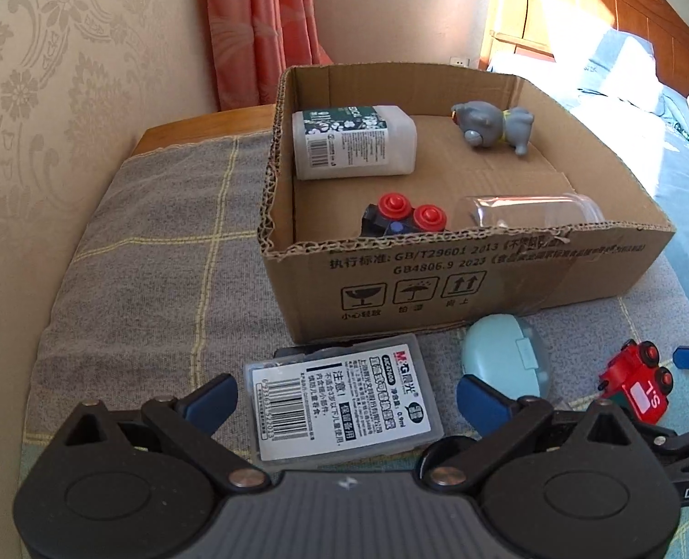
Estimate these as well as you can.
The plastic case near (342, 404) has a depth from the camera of 14.8 centimetres.
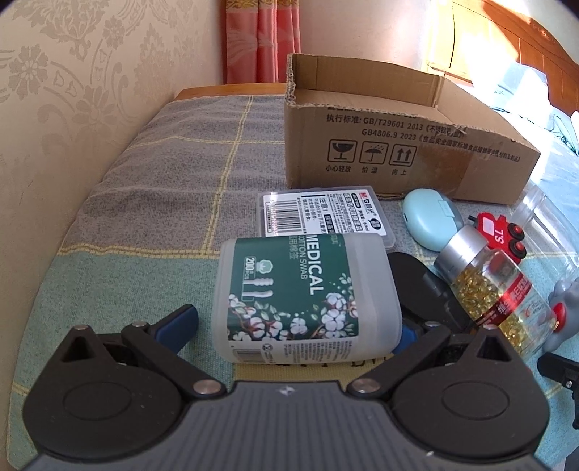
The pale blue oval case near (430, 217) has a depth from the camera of 17.8 centimetres.
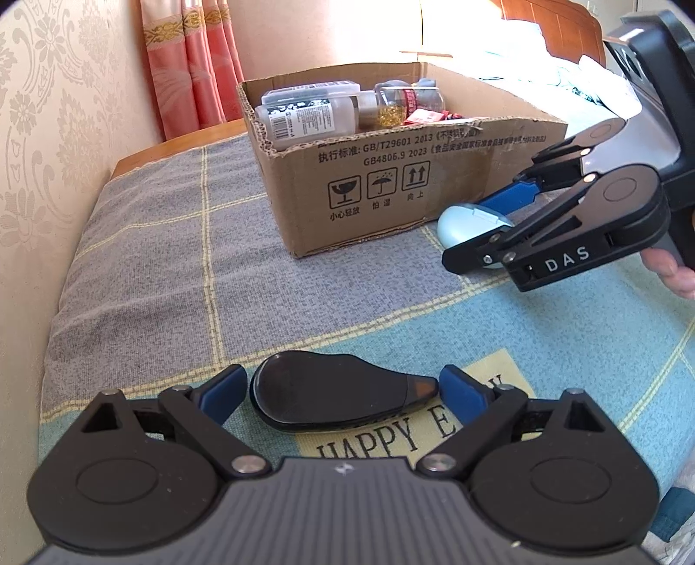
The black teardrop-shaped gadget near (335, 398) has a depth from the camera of 13.4 centimetres.
